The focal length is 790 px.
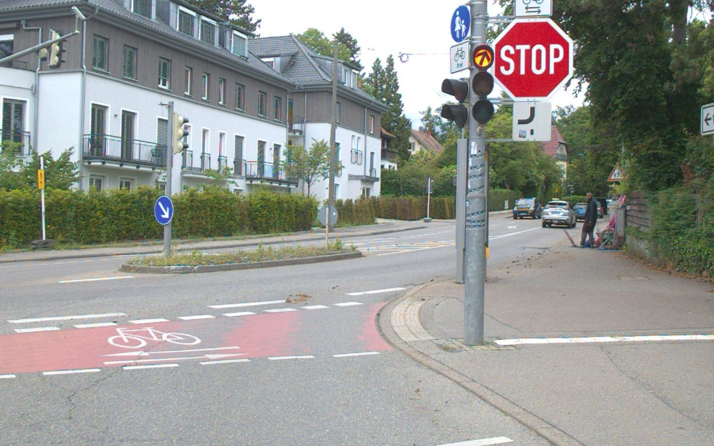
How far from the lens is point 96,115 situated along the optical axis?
3600 cm

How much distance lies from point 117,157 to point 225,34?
549 inches

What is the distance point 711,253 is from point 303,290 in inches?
314

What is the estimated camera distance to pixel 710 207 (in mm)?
15608

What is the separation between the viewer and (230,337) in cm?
909

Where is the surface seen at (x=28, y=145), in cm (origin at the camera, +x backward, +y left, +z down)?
(-3535, 1480, -334)

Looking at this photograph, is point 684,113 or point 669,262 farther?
point 684,113

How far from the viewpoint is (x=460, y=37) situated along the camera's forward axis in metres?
9.29

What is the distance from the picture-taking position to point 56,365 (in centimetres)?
725

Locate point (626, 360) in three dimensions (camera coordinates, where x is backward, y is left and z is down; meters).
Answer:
(-8.09, -2.73, 1.32)

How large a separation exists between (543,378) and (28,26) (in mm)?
34706

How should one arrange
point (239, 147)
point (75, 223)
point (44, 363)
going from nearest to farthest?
1. point (44, 363)
2. point (75, 223)
3. point (239, 147)

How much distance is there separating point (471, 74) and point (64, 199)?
22165 mm

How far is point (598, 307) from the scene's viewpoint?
1188 centimetres

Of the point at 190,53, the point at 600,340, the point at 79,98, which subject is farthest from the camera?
the point at 190,53

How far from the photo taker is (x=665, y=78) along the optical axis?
19525 mm

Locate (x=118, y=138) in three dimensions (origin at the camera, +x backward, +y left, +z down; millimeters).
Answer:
(-37139, 11300, -3829)

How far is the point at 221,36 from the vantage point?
48073 millimetres

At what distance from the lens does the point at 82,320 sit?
396 inches

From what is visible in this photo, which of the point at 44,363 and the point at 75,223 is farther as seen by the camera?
the point at 75,223

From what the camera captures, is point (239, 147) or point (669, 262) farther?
point (239, 147)

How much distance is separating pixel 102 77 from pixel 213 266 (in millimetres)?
21812

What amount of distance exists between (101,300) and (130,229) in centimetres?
1840
